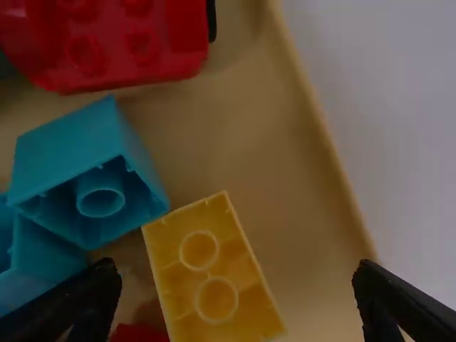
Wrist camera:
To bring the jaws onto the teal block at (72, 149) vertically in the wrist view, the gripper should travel 0.045 m up.
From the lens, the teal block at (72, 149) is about 0.076 m away.
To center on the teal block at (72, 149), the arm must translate left.
